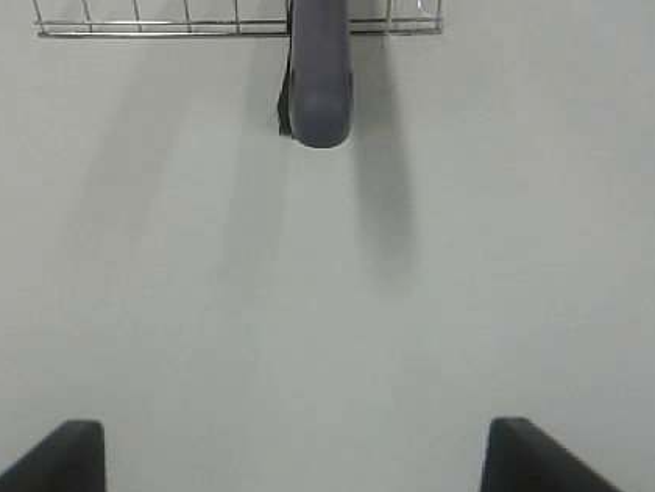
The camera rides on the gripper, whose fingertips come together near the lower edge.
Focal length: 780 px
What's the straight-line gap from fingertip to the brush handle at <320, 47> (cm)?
26.6 cm.
